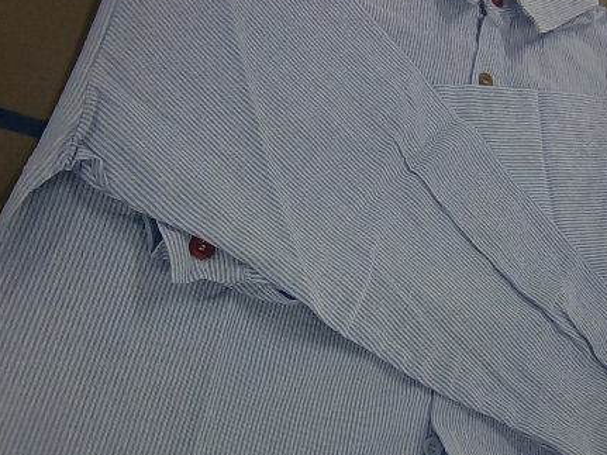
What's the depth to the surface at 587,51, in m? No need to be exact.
approx. 0.52 metres
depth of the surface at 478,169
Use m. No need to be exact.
approx. 0.44 metres
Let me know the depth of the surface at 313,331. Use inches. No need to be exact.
approx. 14 inches
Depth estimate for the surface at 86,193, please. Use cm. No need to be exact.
approx. 34 centimetres
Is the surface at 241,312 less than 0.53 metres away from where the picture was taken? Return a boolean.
true
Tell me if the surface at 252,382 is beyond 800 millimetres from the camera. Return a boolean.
false
